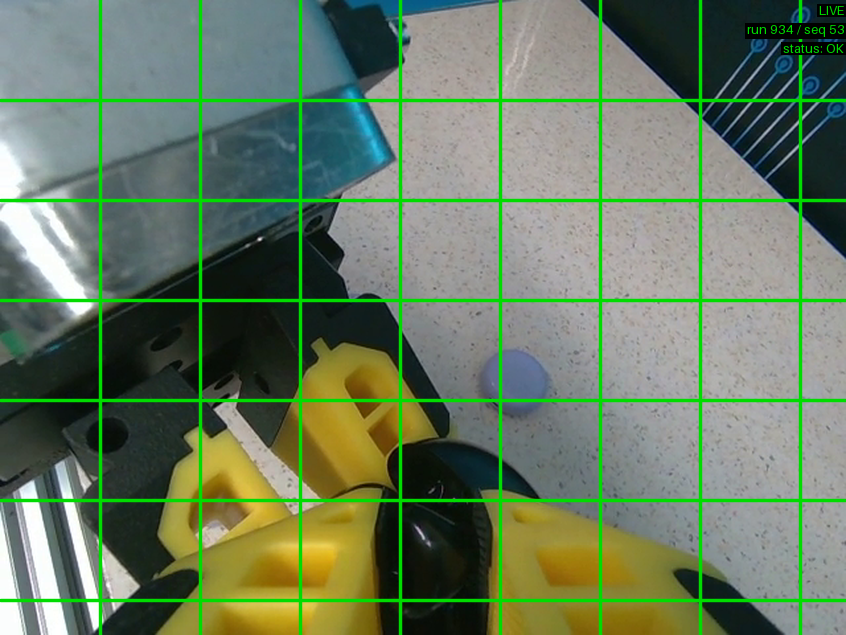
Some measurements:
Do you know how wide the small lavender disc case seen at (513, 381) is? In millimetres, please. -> roughly 50 millimetres
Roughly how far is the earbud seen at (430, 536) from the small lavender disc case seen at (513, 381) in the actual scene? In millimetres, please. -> roughly 300 millimetres
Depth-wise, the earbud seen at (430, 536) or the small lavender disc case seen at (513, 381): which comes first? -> the earbud
